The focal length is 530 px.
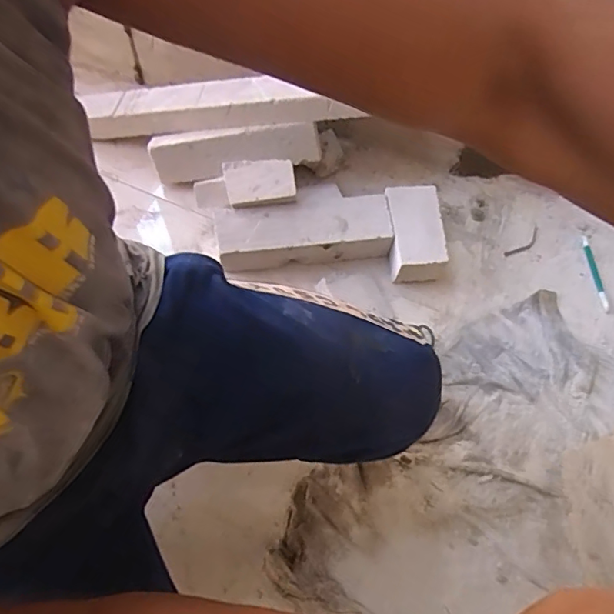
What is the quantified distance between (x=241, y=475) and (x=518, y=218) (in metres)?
0.678

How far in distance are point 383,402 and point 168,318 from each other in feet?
0.830

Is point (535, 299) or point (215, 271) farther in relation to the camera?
point (535, 299)

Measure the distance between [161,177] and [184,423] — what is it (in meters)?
0.557

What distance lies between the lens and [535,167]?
26.3 centimetres

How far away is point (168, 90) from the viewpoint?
95.9 cm

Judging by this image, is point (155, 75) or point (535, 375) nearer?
point (535, 375)

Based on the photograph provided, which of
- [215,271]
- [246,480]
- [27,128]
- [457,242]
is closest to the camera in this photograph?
[27,128]

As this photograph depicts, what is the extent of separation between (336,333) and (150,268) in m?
0.216

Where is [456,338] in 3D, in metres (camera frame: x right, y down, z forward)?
(0.252, 0.054, 0.893)

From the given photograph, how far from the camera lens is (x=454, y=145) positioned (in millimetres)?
979

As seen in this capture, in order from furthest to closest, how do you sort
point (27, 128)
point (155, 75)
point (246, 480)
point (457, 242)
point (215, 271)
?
point (155, 75), point (457, 242), point (246, 480), point (215, 271), point (27, 128)

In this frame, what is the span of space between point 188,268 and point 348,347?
0.633 ft

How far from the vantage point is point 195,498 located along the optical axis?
0.783 m

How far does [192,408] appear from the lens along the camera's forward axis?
1.897ft

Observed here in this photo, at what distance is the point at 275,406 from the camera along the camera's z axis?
586 millimetres

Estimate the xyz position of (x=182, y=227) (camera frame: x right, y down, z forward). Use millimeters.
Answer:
(-232, -149, 988)

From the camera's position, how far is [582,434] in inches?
32.27

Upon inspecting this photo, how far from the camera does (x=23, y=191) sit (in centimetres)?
21.8

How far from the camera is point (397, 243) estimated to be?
34.82 inches

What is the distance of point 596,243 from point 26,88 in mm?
1006

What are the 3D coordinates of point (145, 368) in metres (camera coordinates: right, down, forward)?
(-0.175, 0.067, 0.573)

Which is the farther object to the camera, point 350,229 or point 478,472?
point 350,229
